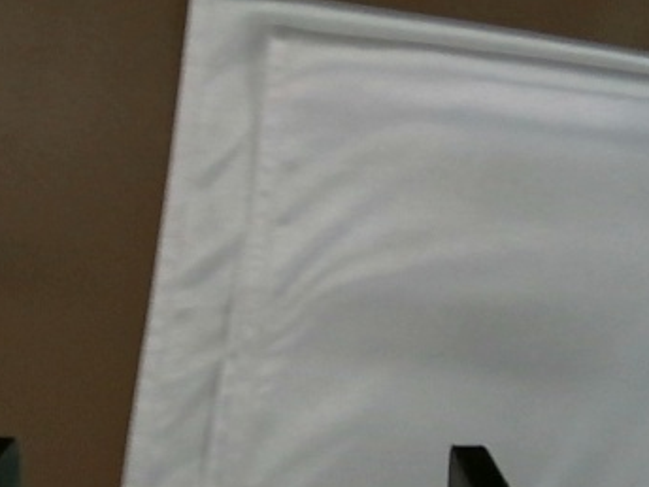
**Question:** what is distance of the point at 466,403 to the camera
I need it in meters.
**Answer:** 0.41 meters.

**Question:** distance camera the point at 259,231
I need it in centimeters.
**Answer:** 38 centimeters.

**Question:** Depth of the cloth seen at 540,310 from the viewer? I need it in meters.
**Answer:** 0.40 meters.

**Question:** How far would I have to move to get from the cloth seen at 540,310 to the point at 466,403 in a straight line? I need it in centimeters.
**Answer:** 6 centimeters.

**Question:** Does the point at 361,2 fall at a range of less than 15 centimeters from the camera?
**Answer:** No.

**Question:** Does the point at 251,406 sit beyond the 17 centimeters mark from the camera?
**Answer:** Yes.

